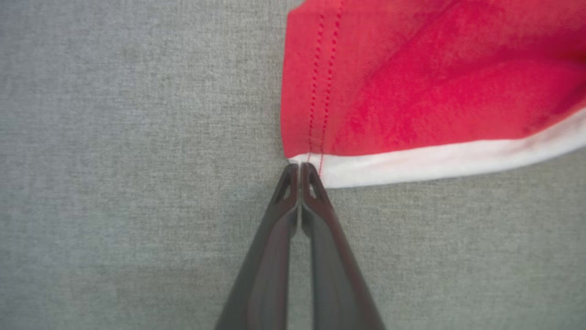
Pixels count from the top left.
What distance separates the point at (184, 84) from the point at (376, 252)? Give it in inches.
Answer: 4.5 in
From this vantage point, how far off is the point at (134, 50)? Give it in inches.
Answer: 3.8 in
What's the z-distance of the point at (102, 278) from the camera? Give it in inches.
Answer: 3.9 in
